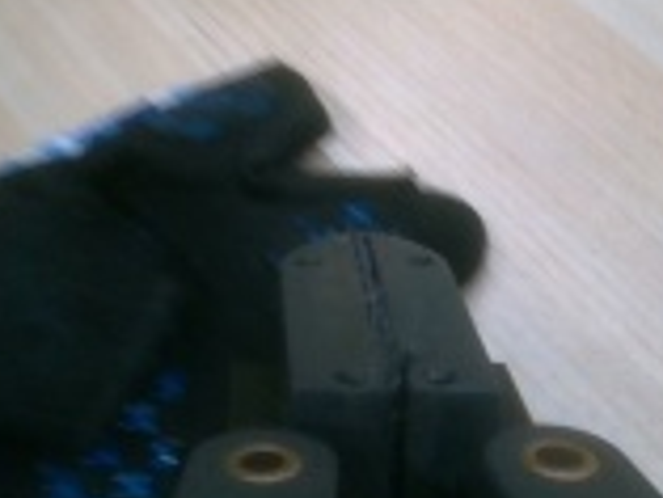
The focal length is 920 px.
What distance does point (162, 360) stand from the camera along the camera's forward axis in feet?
0.365

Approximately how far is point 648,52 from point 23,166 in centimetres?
9.5

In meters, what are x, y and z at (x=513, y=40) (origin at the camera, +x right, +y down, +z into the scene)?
(0.028, -0.033, 0.146)

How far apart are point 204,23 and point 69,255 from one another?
0.182 feet

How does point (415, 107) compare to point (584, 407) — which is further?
point (415, 107)

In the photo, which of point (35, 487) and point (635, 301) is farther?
point (635, 301)

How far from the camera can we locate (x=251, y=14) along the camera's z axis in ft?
0.505

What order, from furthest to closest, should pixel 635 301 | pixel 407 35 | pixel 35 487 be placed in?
pixel 407 35 > pixel 635 301 > pixel 35 487

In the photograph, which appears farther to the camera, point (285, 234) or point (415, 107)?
point (415, 107)

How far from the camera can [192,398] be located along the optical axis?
10.9cm

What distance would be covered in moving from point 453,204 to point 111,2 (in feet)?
0.237

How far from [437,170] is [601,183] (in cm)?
2.3

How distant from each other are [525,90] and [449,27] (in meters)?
0.017

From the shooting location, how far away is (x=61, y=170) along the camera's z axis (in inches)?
5.11

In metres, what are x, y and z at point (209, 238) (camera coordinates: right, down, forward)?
(-0.016, -0.001, 0.119)

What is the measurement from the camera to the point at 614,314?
12.4 centimetres

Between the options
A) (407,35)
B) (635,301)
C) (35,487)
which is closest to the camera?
(35,487)

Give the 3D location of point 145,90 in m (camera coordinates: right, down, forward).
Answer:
(-0.031, -0.026, 0.150)

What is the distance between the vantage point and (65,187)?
12.8cm

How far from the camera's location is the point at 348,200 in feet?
0.408

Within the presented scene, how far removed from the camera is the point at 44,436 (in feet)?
0.338

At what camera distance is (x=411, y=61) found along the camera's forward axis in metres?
0.146

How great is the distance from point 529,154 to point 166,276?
2.24 inches
